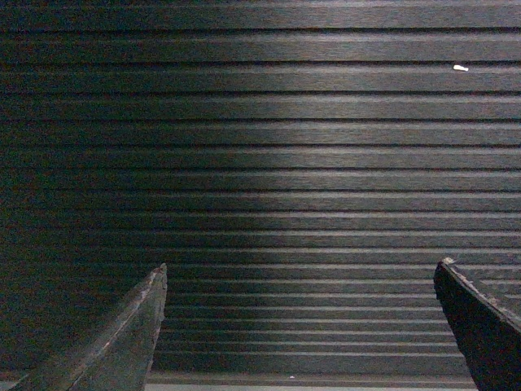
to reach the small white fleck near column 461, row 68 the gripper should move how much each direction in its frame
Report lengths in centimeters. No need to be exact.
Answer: right 14 cm, then up 3 cm, then forward 20 cm
